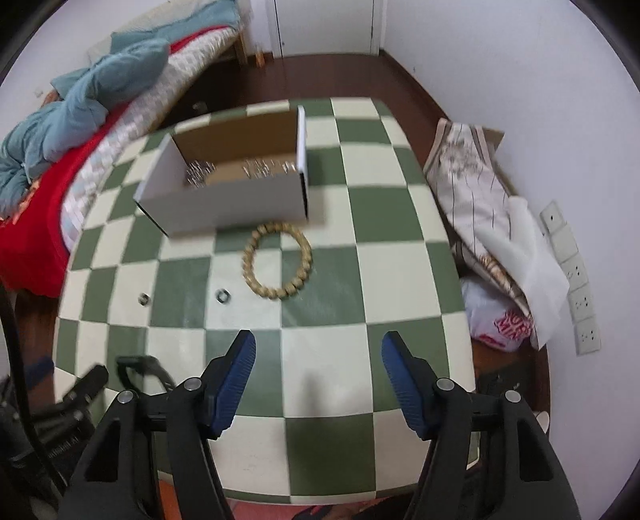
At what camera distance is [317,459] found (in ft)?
0.552

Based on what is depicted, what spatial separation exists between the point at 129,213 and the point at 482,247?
2.377 ft

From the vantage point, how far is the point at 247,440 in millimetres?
176

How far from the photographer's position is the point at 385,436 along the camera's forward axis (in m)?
0.174

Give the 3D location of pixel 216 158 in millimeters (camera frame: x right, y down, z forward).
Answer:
(-142, -159, 299)

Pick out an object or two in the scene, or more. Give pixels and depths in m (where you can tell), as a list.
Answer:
- green-and-cream checkered desk [384, 280]: 0.232 m
- wooden bead bracelet [277, 260]
- white cardboard box [232, 200]: 0.222 m
- blue quilt [80, 96]
- bed [36, 224]
- patterned cloth [472, 180]: 0.579 m

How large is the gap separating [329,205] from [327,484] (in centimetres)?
28.5

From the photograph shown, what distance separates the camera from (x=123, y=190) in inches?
12.25

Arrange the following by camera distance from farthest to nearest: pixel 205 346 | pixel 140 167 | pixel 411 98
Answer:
pixel 411 98, pixel 140 167, pixel 205 346

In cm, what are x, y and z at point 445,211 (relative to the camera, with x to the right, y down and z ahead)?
(34.7, -16.5, 59.6)

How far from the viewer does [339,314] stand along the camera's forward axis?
0.221 m

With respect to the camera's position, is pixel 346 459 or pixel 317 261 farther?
pixel 317 261

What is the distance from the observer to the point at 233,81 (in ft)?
4.453

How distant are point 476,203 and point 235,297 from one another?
616mm

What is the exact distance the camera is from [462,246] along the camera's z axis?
56.3cm

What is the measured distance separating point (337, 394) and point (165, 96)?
0.925m

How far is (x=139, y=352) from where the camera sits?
20.7 cm

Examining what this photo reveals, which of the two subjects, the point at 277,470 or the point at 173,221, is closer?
the point at 277,470
